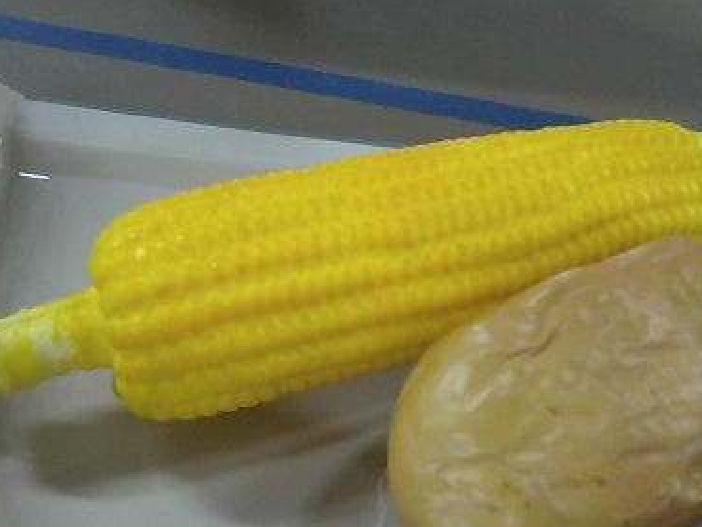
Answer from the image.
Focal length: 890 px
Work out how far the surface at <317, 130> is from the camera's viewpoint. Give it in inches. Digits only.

10.5

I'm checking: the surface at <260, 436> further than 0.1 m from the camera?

Yes

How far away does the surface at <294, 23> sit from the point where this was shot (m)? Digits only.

0.292

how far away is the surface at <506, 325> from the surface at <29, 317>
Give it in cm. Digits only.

10.1

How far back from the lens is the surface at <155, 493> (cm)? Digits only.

19.9

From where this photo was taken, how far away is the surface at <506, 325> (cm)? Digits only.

17.3

